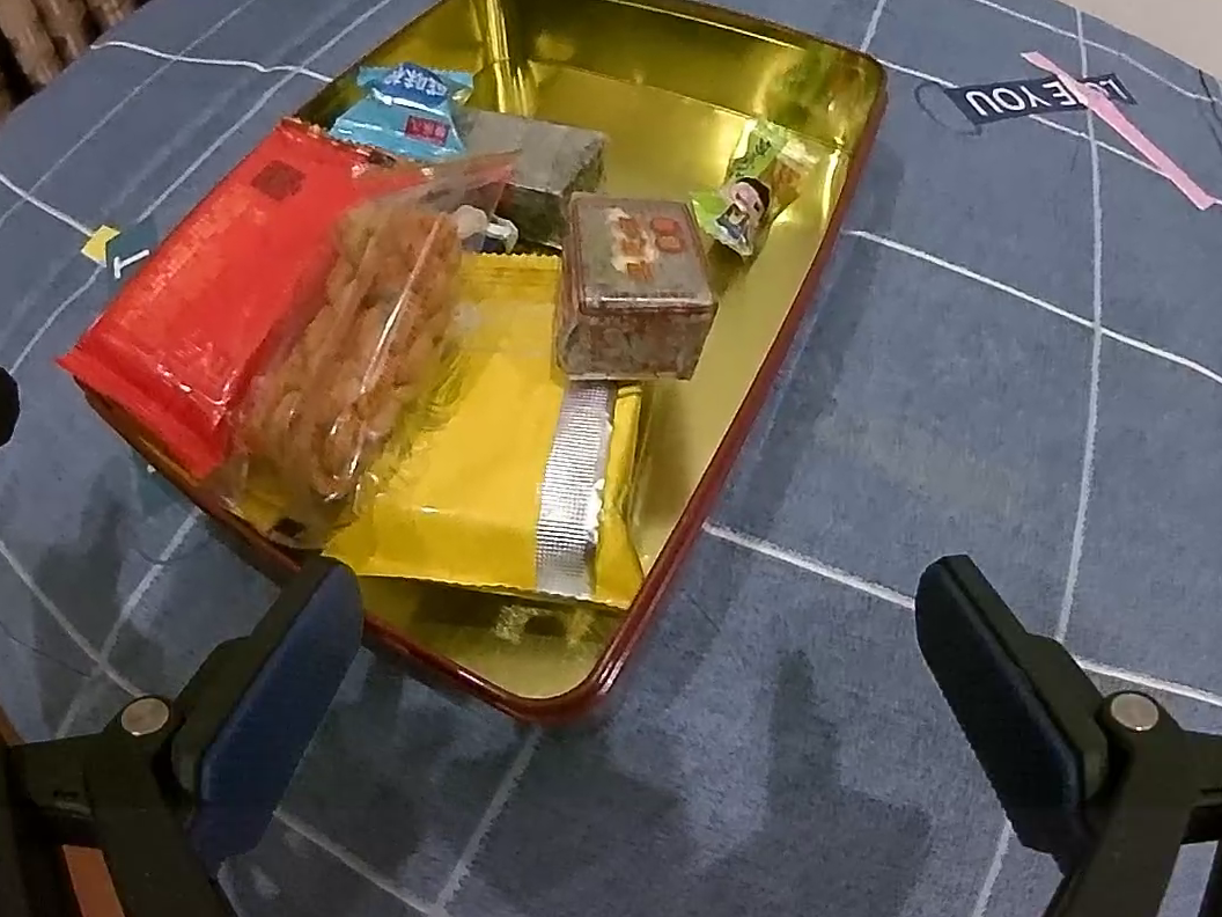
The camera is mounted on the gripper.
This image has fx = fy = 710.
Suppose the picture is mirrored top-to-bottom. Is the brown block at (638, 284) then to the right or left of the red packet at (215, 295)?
right
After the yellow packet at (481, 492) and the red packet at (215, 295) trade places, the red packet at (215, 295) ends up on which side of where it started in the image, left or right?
right
